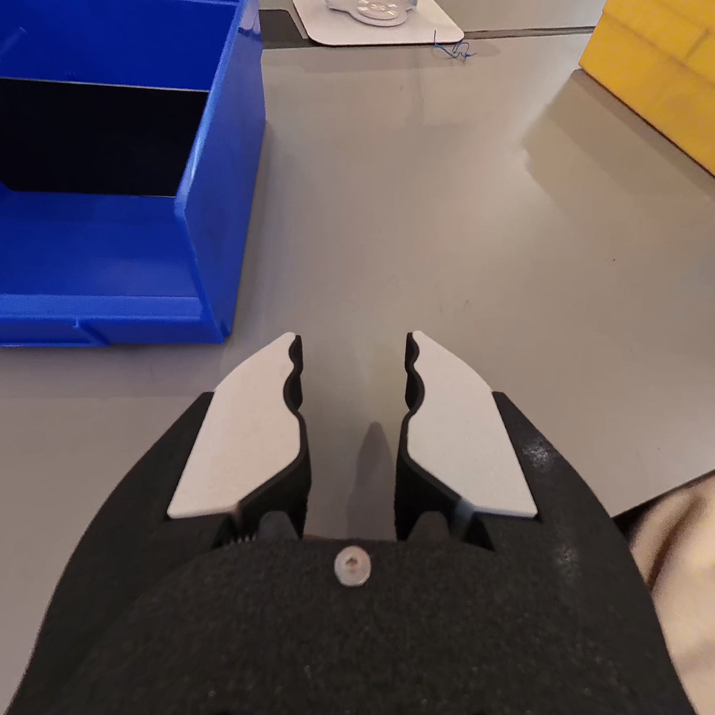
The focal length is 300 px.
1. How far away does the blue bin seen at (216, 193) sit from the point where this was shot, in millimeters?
150 millimeters
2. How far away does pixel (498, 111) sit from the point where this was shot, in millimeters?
355 millimeters
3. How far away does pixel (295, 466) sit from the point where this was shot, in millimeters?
69 millimeters
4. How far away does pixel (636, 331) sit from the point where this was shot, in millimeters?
229 millimeters
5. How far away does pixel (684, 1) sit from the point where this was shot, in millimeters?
306 millimeters
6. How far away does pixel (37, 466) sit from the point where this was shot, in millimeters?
160 millimeters
